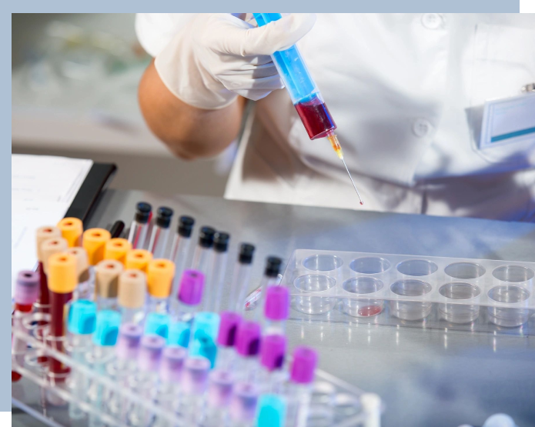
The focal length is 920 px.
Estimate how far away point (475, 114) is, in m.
0.82
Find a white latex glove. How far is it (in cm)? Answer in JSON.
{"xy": [227, 58], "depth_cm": 69.2}
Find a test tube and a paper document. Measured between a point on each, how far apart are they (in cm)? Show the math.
Test tube: pixel (58, 305), depth ≈ 51.8 cm
Paper document: pixel (40, 200), depth ≈ 73.6 cm
Offset in the image plane ≈ 9.0 cm
Depth offset = 73.6 - 51.8 = 21.8 cm
Total distance = √(offset in the image plane² + depth offset²) = √(9.0² + 21.8²) = 23.6 cm
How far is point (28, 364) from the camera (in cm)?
54.7
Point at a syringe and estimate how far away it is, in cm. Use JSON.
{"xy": [305, 93], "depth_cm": 62.4}
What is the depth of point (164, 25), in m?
0.86
